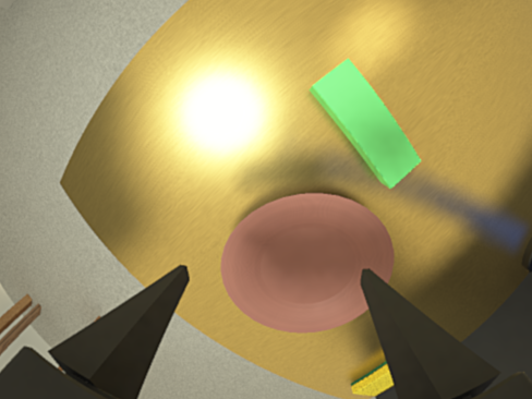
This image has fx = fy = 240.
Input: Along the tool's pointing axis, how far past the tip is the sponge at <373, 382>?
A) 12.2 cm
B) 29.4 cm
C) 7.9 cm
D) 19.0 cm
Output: C)
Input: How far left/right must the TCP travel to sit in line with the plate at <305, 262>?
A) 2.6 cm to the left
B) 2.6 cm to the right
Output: B)
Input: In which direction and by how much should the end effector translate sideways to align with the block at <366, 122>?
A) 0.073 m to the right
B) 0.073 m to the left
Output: A)
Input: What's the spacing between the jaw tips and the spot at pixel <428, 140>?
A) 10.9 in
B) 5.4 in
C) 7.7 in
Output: C)
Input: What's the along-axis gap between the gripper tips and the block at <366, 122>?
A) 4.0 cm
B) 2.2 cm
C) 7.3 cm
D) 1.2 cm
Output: C)
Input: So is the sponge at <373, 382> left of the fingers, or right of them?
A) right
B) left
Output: A)
